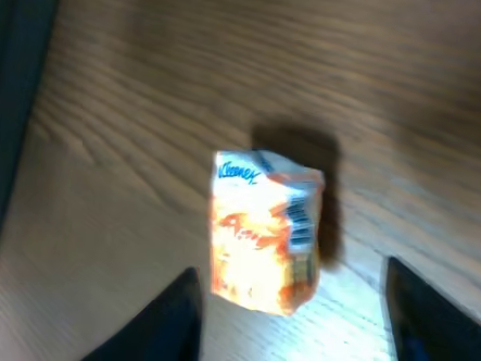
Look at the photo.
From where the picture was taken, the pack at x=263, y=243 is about 16 cm away.
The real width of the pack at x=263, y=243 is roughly 5 cm.
